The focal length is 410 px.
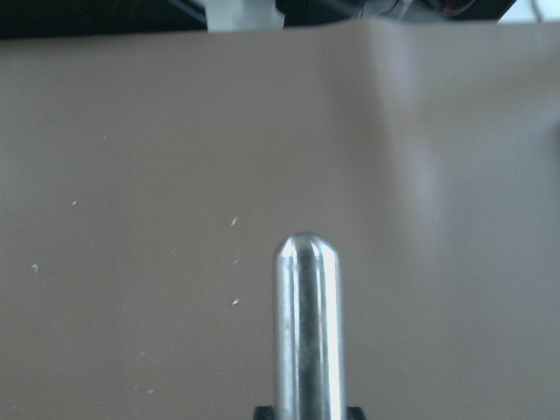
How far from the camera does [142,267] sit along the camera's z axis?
0.361m

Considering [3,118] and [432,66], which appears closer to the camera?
[3,118]

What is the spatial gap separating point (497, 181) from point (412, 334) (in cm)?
17.6

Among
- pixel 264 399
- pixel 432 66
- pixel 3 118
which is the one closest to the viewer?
pixel 264 399

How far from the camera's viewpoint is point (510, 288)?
375 mm

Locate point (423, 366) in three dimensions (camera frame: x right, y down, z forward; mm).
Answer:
(123, 133, 351)

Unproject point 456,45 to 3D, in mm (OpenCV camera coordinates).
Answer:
(191, -182, 442)

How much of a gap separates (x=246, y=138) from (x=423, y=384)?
27.5 cm

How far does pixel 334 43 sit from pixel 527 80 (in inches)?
8.31

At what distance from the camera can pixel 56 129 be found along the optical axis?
39.3cm

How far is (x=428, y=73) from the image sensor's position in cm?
43.0

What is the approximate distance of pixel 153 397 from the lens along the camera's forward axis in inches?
13.06

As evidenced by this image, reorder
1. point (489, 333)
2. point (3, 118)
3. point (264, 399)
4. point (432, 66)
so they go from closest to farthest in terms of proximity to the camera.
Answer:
point (264, 399) → point (489, 333) → point (3, 118) → point (432, 66)

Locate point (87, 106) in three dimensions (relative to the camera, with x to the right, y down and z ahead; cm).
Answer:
(-19.1, -10.5, 40.1)

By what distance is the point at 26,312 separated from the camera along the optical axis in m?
0.344

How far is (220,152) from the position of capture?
39.5 centimetres

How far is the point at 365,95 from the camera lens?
0.419 meters

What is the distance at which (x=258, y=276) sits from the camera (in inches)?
14.35

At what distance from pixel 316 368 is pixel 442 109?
1.245ft

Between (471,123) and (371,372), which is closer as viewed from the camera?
(371,372)

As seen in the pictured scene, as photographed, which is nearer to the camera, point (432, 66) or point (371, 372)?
point (371, 372)

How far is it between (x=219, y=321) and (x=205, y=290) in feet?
0.098

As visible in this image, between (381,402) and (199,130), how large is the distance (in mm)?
297
